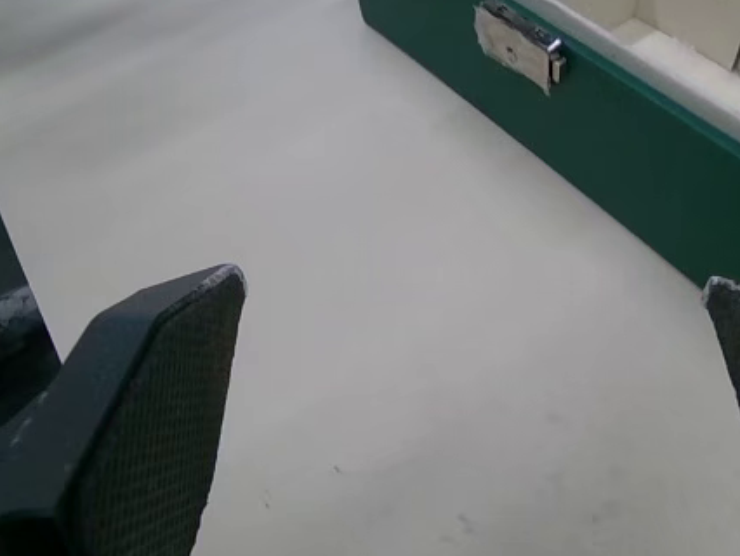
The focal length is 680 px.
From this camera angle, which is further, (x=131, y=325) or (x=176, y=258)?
(x=176, y=258)

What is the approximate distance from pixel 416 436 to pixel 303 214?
9.3 centimetres

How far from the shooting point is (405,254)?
229 mm

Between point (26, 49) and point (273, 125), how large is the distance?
151mm

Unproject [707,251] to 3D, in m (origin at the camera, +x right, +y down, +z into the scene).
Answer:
(0.097, -0.008, 0.188)

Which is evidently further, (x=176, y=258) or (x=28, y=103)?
(x=28, y=103)

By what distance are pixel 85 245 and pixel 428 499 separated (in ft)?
0.51

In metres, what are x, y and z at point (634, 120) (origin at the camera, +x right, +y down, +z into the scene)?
(0.075, -0.044, 0.185)

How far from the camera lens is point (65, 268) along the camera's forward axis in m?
0.25

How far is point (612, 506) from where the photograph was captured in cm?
17.2

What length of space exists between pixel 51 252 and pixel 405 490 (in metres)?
0.16

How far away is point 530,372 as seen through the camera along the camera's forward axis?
0.20 metres

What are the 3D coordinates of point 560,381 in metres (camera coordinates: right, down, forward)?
(0.055, 0.030, 0.194)

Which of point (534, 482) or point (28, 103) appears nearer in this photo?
point (534, 482)

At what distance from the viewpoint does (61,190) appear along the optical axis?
0.27m

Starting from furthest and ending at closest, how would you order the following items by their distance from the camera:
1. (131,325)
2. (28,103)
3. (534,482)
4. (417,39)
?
(28,103)
(417,39)
(534,482)
(131,325)

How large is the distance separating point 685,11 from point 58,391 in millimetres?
260

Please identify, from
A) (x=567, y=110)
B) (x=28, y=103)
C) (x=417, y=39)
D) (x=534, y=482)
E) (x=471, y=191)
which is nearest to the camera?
(x=534, y=482)

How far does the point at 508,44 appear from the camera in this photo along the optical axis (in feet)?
0.68

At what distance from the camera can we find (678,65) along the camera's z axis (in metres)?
0.25

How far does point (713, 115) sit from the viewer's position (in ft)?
0.54

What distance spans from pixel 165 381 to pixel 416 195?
0.18 m

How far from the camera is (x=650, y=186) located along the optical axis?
19.5 centimetres
